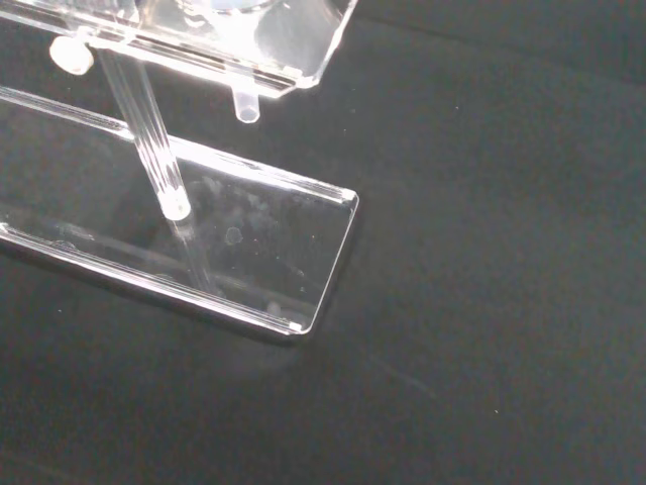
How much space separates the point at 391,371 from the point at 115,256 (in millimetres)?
169

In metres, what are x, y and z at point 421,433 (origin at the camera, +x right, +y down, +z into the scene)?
(0.048, 0.096, 0.313)

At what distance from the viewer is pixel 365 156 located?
39.5 cm

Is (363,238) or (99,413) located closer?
(99,413)

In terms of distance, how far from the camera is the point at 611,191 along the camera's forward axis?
0.387m

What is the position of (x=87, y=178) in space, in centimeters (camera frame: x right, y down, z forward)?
(-14.6, -4.0, 38.0)

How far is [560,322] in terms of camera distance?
0.344 meters

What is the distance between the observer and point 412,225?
371 millimetres

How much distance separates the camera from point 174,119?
0.405 meters

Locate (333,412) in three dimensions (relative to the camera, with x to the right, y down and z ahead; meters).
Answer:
(0.004, 0.087, 0.316)

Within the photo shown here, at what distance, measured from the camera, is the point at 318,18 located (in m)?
0.194

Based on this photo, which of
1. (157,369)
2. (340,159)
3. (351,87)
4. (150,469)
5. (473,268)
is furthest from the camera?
(351,87)

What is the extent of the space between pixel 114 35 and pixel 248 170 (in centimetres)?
19.0

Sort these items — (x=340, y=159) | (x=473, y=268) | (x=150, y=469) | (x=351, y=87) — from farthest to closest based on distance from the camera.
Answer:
(x=351, y=87) → (x=340, y=159) → (x=473, y=268) → (x=150, y=469)

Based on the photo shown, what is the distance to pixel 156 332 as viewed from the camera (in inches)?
13.14

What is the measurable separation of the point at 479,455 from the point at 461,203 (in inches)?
5.83

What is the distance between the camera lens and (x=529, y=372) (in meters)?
0.330

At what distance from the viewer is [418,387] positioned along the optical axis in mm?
324

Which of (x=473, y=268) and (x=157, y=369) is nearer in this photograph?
(x=157, y=369)

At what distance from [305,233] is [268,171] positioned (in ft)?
0.167

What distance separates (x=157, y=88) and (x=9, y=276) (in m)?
0.155

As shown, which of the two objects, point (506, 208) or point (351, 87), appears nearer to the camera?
point (506, 208)

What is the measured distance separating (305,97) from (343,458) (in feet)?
0.767
